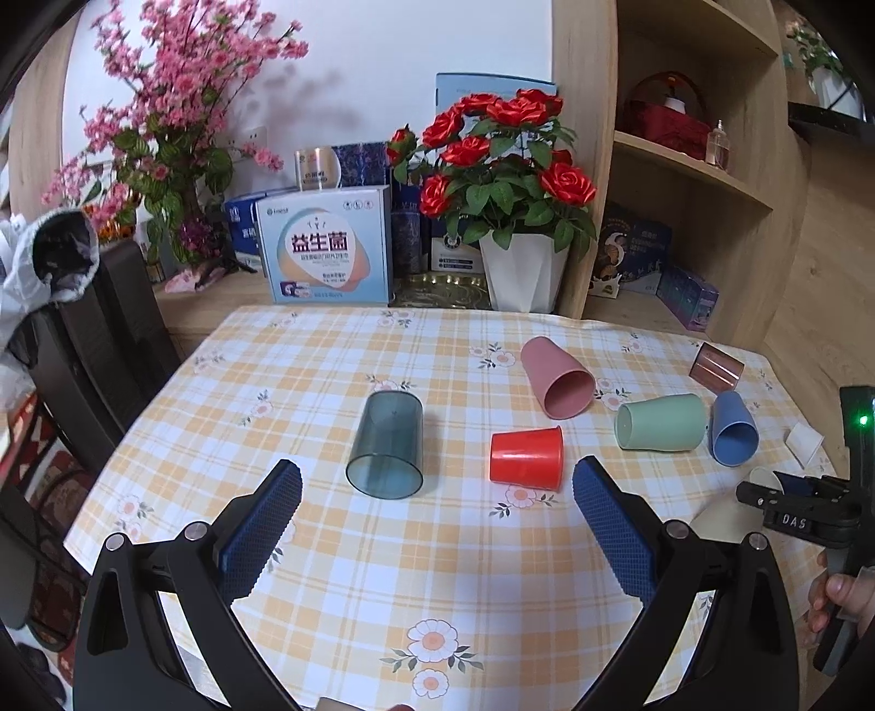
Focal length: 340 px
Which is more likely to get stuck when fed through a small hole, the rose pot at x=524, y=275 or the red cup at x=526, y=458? the rose pot
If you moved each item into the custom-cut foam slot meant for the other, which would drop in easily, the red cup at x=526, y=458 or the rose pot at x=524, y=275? the red cup
